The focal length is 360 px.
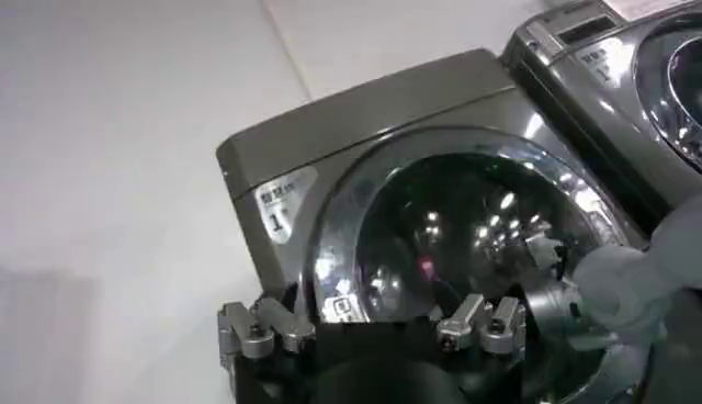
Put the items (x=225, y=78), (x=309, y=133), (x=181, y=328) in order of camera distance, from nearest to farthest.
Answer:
(x=309, y=133)
(x=181, y=328)
(x=225, y=78)

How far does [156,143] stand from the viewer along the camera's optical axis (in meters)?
1.455

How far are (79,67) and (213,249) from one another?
3.599 ft

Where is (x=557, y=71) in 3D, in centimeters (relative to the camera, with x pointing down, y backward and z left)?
(-29.6, -81.7, -47.5)

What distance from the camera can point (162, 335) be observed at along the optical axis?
1159mm

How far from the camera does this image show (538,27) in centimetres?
87.2

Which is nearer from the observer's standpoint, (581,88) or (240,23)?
(581,88)

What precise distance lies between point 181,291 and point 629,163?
1295mm

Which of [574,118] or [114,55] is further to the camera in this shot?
[114,55]

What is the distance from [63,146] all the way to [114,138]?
19.5 centimetres

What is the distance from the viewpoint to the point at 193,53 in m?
1.661

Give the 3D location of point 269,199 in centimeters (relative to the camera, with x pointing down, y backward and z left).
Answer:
(-0.6, -66.5, 14.6)

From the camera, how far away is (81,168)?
139.5 cm

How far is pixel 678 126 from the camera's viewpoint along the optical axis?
76.5 centimetres

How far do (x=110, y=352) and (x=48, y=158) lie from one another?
81.8cm

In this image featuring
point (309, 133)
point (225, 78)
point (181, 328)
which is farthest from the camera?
point (225, 78)

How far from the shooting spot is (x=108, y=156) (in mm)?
1421

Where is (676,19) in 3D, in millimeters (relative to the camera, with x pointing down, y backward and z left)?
(-439, -868, -786)

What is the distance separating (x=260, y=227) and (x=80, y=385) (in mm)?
937

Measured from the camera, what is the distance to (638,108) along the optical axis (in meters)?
0.777

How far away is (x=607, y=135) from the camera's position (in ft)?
2.473

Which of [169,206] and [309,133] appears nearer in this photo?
[309,133]

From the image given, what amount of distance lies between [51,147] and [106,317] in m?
0.755
